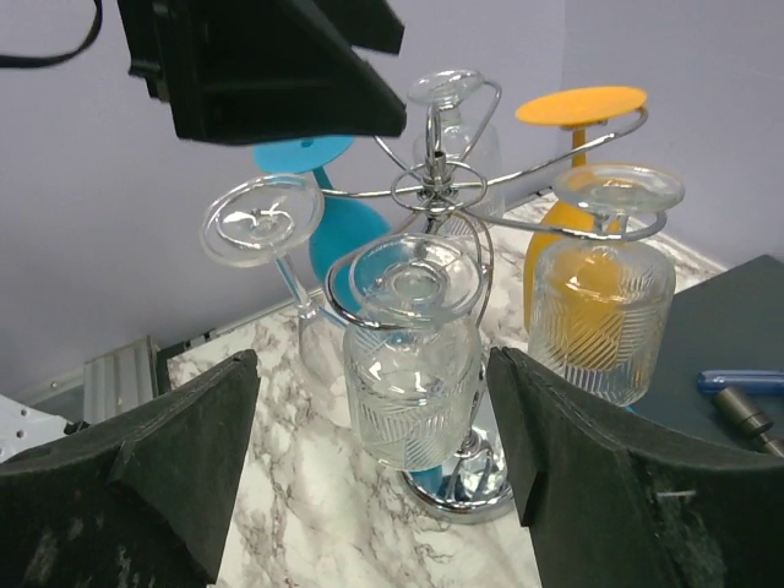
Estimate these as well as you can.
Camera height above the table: 46.9 centimetres
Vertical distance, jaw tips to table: 35.5 centimetres
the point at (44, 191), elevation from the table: 25.3 centimetres
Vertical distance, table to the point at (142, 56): 43.2 centimetres
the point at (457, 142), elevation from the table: 30.3 centimetres
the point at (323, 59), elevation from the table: 42.0 centimetres
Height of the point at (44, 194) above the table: 24.9 centimetres
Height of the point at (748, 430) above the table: 6.5 centimetres
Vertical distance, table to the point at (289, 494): 0.0 centimetres
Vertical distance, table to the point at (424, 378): 30.0 centimetres
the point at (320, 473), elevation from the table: 0.0 centimetres
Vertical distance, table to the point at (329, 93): 40.7 centimetres
